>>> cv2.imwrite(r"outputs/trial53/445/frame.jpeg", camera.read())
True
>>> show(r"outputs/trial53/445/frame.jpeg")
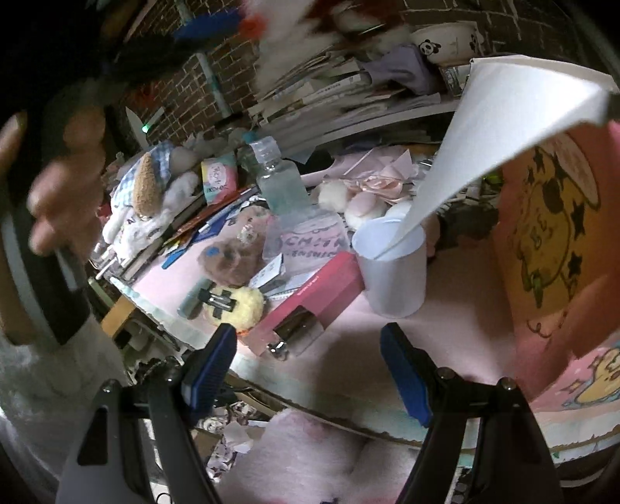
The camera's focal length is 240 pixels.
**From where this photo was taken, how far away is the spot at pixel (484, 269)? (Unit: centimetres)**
13.7

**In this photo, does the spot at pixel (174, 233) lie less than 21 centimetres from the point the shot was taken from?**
nope

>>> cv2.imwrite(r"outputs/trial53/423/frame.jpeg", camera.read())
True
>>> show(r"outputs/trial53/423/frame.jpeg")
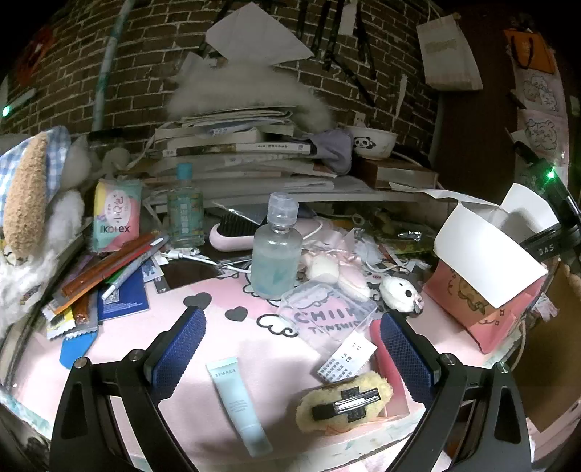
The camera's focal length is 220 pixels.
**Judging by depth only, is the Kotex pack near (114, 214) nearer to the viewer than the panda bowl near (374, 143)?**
yep

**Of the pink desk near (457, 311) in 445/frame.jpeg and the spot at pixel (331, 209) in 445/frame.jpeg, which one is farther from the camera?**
spot at pixel (331, 209) in 445/frame.jpeg

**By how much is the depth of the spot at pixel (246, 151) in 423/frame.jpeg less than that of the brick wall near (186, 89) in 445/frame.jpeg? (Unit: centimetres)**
37.4

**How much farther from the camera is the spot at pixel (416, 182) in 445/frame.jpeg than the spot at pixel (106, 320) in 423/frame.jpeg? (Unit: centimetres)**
9.3

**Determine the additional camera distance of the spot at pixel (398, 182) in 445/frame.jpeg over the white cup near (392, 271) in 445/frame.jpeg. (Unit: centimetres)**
11.9

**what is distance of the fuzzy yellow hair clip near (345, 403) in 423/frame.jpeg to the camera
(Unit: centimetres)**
11.3

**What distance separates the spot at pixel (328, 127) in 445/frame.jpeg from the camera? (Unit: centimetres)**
30.5

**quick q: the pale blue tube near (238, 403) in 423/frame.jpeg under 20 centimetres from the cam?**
yep

